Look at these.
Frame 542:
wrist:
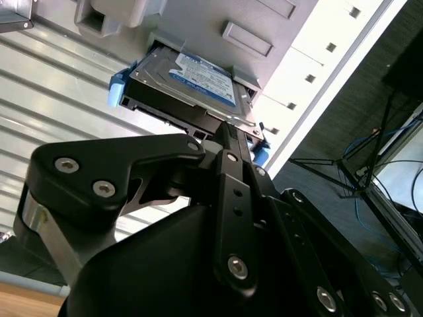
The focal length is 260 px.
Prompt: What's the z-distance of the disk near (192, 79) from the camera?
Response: Approximately 21.3 centimeters.

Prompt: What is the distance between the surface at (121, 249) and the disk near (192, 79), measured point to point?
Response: Best guess: 17.3 centimeters.

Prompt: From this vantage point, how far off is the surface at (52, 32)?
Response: The depth is 29.2 centimeters.

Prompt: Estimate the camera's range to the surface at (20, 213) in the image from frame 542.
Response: About 8.2 centimeters.

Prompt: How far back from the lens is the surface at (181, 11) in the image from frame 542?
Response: 27.4 centimeters from the camera.

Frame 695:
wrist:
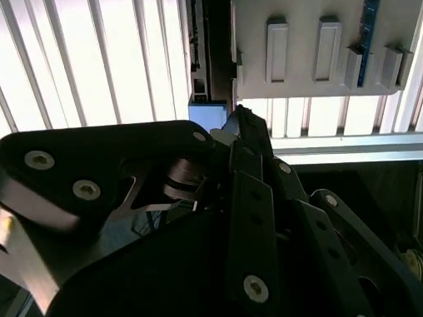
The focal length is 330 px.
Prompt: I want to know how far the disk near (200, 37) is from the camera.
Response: Approximately 15.9 centimeters.

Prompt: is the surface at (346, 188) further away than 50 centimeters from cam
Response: Yes

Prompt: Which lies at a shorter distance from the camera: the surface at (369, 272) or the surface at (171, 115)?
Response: The closer one is the surface at (369, 272).

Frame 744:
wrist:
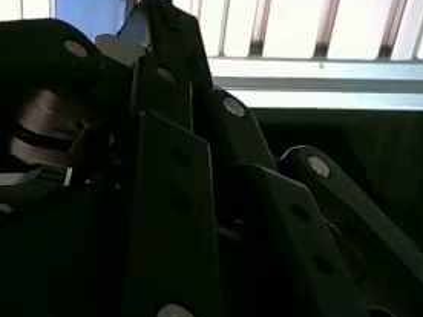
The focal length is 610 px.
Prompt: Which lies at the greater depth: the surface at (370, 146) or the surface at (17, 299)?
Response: The surface at (370, 146) is the farther one.

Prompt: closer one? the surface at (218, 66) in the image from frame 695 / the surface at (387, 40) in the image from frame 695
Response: Should be the surface at (218, 66) in the image from frame 695.

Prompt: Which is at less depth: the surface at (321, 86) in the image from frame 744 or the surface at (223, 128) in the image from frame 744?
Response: The surface at (223, 128) in the image from frame 744 is in front.

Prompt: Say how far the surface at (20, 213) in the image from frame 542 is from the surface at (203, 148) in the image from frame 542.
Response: They're about 7.2 centimeters apart.

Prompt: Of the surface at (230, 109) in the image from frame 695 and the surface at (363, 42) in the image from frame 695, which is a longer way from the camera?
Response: The surface at (363, 42) in the image from frame 695 is the more distant one.

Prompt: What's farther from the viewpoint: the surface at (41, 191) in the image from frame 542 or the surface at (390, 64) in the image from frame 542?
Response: Looks like the surface at (390, 64) in the image from frame 542.

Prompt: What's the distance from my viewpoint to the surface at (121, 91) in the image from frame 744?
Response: It's roughly 11.6 centimeters from the lens.

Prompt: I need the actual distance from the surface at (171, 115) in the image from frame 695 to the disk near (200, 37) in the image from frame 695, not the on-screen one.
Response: 19.8 centimeters

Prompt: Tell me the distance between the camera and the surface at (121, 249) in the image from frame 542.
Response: Approximately 6.3 centimeters.

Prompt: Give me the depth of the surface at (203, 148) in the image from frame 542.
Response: Looks like 12.0 centimeters.

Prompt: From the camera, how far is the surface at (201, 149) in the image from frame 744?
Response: 9.9 centimeters, roughly.

